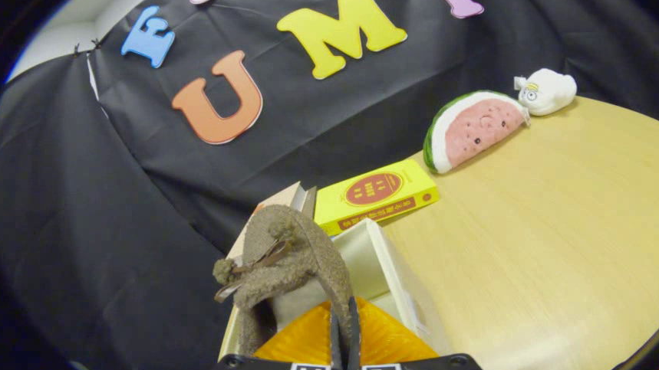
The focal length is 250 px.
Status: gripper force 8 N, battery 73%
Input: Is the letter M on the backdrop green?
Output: No, the letter M is yellow.
Input: Roughly how far is the wooden table at (561, 239) from the watermelon-slice plush at (473, 129) in the actual scene?
Output: roughly 0.352 m
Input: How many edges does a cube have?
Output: A cube has 12 edges.
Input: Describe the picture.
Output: A gripper holds a grayish-brown fabric item over a white box, beside a light wood table with a few objects on it and a black backdrop with colorful letters.
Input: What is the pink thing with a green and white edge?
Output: It's a soft-looking toy shaped like a watermelon slice.
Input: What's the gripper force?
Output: 8 N
